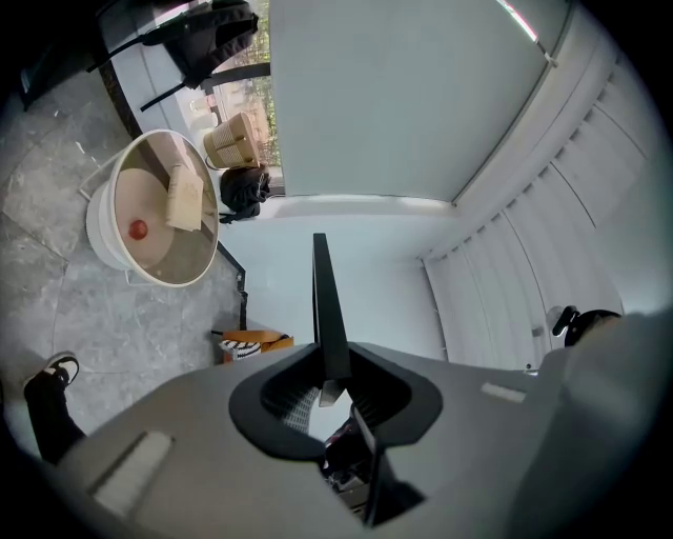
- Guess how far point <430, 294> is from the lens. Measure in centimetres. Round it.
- 219 cm
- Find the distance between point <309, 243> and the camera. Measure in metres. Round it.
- 1.57 m
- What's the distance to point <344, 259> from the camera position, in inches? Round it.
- 79 in
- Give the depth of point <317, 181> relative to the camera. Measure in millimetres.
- 1134 mm
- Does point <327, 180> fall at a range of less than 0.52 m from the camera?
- no
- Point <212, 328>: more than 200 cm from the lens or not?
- no
